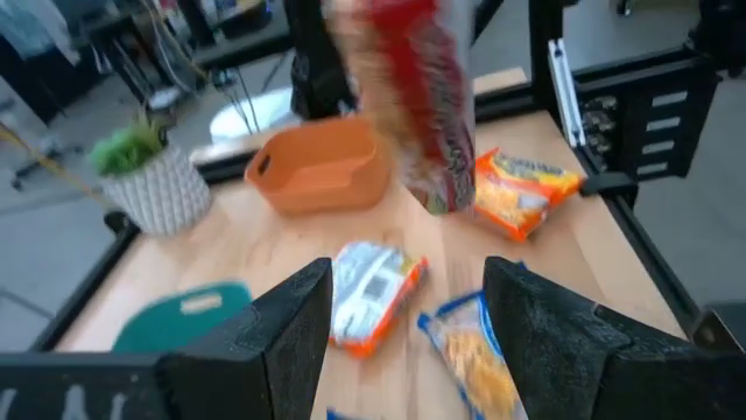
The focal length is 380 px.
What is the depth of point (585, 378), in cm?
6.4
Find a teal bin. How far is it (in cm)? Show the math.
Location: (177, 320)
Opposite edges: (115, 344), (249, 293)
Span in the image = √((249 − 115)² + (344 − 293)²) = 143 px
True span ≈ 14.1 cm
Depth = focal length × true span ÷ span in the image = 380 × 14.1 ÷ 143 = 37.5 cm
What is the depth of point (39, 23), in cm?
475.6
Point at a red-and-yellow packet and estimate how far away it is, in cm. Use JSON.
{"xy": [525, 186], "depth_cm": 43.8}
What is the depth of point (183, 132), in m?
3.629
